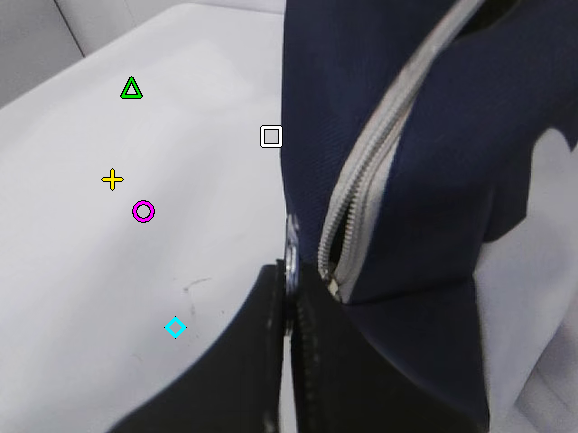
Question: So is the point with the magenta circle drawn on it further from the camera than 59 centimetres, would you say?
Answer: No.

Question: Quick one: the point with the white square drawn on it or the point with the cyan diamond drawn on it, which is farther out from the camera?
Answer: The point with the white square drawn on it.

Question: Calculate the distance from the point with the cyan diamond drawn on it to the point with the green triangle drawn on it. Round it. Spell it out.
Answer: Thirty-eight centimetres.

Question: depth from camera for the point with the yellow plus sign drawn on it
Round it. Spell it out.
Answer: Forty-four centimetres.

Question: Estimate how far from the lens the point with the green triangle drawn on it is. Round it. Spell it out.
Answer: Fifty-eight centimetres.

